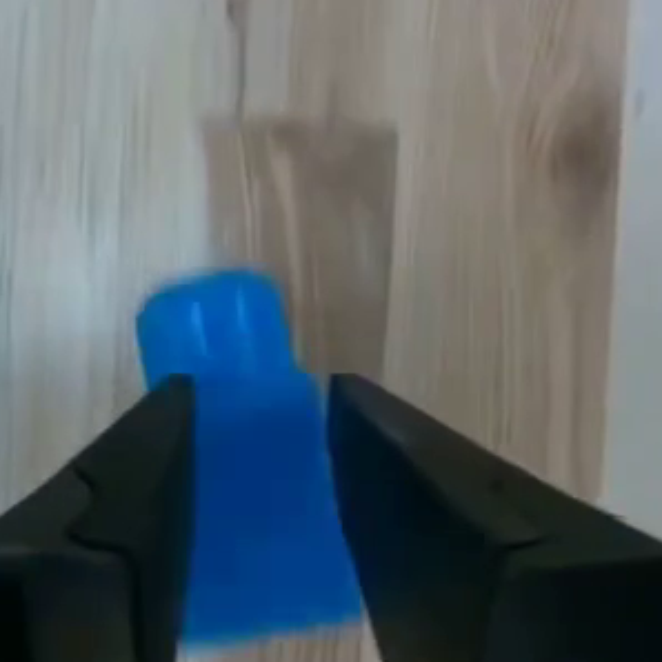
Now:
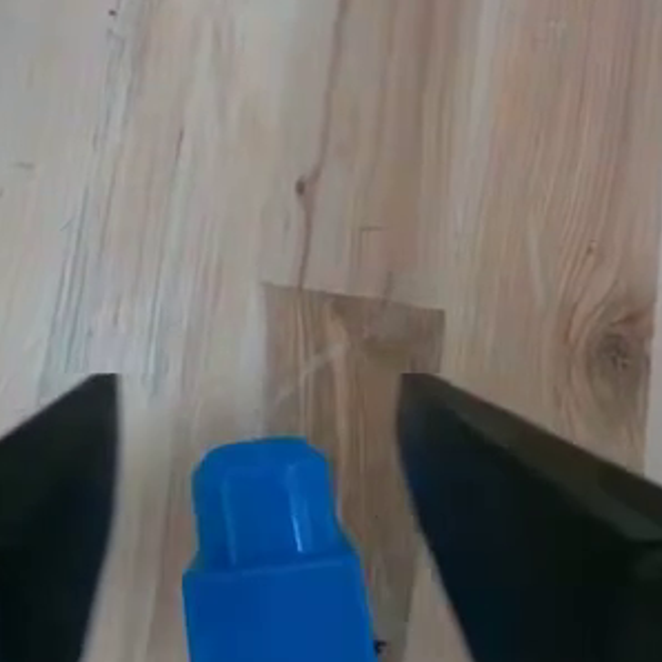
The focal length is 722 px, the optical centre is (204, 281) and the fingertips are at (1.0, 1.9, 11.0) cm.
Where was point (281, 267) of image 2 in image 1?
[216, 98]
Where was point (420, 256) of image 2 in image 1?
[367, 68]
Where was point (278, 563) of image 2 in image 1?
[232, 386]
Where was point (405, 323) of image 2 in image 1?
[354, 141]
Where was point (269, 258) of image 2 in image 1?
[203, 90]
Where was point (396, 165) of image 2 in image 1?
out of view
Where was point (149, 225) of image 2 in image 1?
[69, 68]
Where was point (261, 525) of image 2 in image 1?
[209, 352]
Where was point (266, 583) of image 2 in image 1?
[219, 410]
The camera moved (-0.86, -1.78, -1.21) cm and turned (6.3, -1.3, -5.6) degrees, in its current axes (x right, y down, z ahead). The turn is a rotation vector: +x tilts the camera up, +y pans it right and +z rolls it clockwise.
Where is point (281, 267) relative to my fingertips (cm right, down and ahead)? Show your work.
Same point in image 1: (216, 98)
Lens distortion: small
Corrected for the turn = (216, 98) rotated by (-6.3, 1.3, 5.6) degrees = (246, 183)
Shift in y = 183 − 267 = -84 px
Pixels from centre = 183 − 281 = -98 px
Depth = (focal length × move down − pixels from centre × move ahead) ÷ shift = (722 × (-1.78) − (-98) × (-1.21)) ÷ (-84) = (-1285.16 − 118.58) ÷ (-84) = -1403.74 ÷ (-84) = 16.7 cm
Right of the camera = (x − centre x) × depth ÷ focal length = (281 − 204) × 16.7 ÷ 722 = 1.8 cm
Down from the camera = (y − centre y) × depth ÷ focal length = (267 − 281) × 16.7 ÷ 722 = -0.3 cm
From the fingertips = (right, down, depth) − fingertips = (1.8, -0.3, 16.7) − (1.0, 1.9, 11.0) = (0.8, -2.2, 5.7) cm
If I closed now, would that point be between the fingertips? no
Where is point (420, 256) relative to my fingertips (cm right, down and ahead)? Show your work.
Same point in image 1: (367, 68)
Lens distortion: small
Corrected for the turn = (367, 68) rotated by (-6.3, 1.3, 5.6) degrees = (396, 168)
Shift in y = 168 − 256 = -88 px
Pixels from centre = 168 − 281 = -113 px
Depth = (focal length × move down − pixels from centre × move ahead) ÷ shift = (722 × (-1.78) − (-113) × (-1.21)) ÷ (-88) = (-1285.16 − 136.73) ÷ (-88) = -1421.89 ÷ (-88) = 16.2 cm
Right of the camera = (x − centre x) × depth ÷ focal length = (420 − 204) × 16.2 ÷ 722 = 4.8 cm
Down from the camera = (y − centre y) × depth ÷ focal length = (256 − 281) × 16.2 ÷ 722 = -0.6 cm
From the fingertips = (right, down, depth) − fingertips = (4.8, -0.6, 16.2) − (1.0, 1.9, 11.0) = (3.8, -2.5, 5.2) cm
If I closed now, would that point be between the fingertips? no
